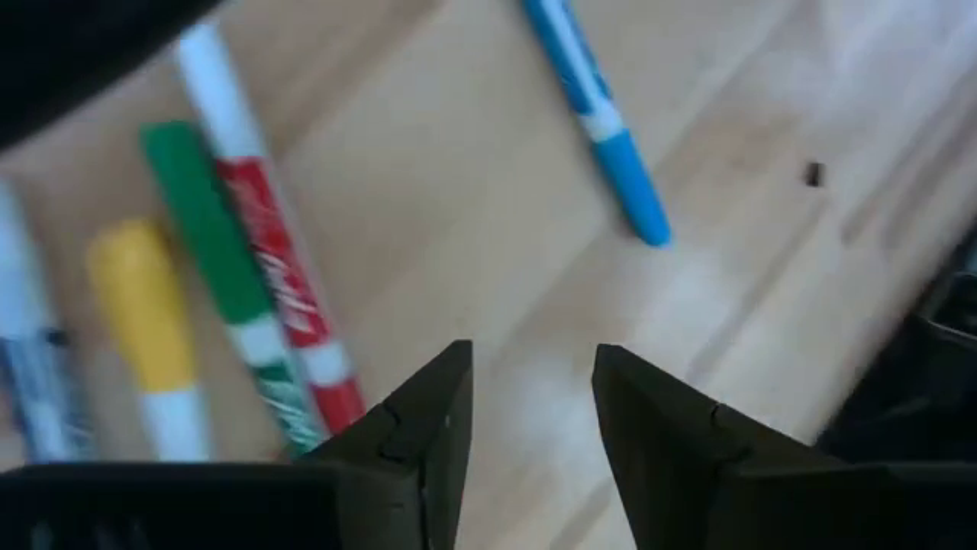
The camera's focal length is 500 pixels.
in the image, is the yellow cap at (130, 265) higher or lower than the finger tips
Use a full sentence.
The yellow cap at (130, 265) is higher in the image.
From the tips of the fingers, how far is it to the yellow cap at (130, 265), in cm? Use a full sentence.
Measured from the fingertips, the yellow cap at (130, 265) is 9.0 cm away.
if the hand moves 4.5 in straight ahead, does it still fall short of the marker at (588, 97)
No.
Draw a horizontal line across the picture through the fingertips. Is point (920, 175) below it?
No.
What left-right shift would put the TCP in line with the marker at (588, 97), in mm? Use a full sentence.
Centering the tool tip on the marker at (588, 97) calls for a sideways translation of 18 mm to the right.
